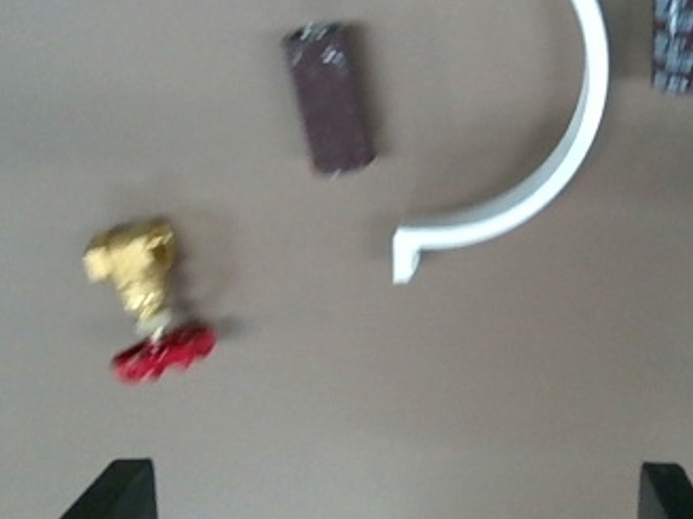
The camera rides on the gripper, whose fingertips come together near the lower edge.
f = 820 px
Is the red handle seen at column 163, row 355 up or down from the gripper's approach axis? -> down
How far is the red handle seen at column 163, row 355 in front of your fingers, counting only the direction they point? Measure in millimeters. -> about 235mm
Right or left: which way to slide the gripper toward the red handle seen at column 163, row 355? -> left
